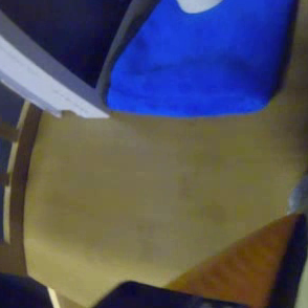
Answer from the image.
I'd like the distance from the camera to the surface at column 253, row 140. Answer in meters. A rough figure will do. approx. 0.19 metres
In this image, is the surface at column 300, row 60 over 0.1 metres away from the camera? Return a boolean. true
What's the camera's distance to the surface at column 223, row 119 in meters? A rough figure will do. approx. 0.20 metres
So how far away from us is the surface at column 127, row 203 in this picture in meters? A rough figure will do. approx. 0.23 metres
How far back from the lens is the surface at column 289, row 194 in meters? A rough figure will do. approx. 0.17 metres
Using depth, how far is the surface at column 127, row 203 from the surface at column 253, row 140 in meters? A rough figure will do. approx. 0.10 metres
